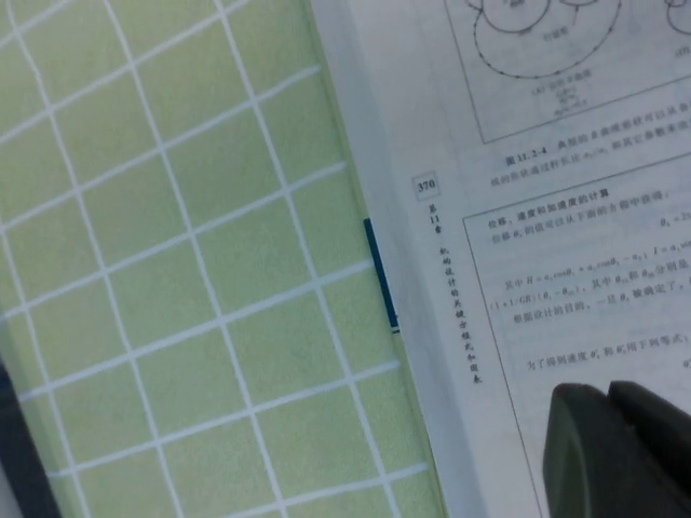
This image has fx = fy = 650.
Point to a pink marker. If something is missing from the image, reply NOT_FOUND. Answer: NOT_FOUND
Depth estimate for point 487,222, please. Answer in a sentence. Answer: Seen from the camera, point 487,222 lies at a depth of 23.4 centimetres.
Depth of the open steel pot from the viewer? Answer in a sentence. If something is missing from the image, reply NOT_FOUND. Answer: NOT_FOUND
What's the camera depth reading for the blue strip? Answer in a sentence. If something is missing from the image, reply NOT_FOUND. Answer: Relative to the camera, the blue strip sits at a depth of 25.6 centimetres.
